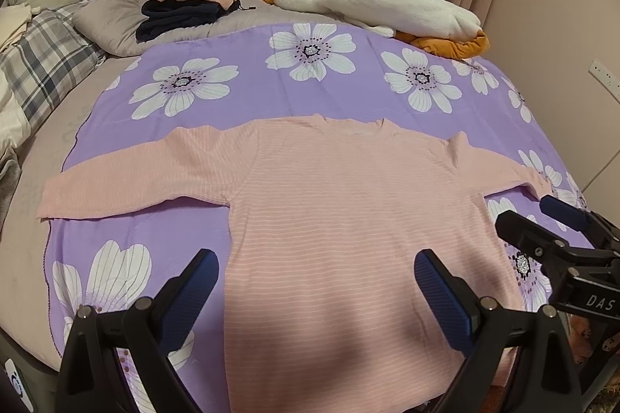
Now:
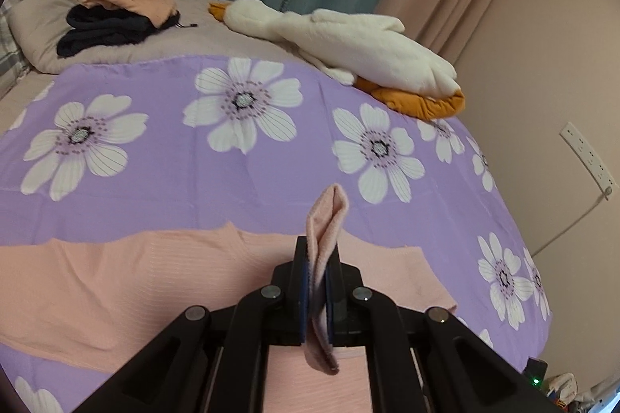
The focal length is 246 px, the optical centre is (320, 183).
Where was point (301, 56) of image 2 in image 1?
[346, 21]
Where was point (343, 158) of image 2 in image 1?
[394, 83]
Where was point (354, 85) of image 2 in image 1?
[395, 37]
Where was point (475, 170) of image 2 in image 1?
[512, 103]
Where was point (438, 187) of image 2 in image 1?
[476, 108]
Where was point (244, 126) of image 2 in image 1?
[315, 66]
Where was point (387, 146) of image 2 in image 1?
[428, 76]
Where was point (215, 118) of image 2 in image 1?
[291, 63]
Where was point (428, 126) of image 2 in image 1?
[462, 65]
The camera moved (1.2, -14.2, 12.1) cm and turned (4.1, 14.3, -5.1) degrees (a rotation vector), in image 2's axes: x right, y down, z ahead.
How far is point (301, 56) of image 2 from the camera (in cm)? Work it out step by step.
Match in image 1: (346, 21)
Lens distortion: too large to triangulate
Depth ≈ 66.6 cm
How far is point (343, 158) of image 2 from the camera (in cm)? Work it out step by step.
Match in image 1: (394, 83)
Lens distortion: too large to triangulate
Depth ≈ 46.4 cm
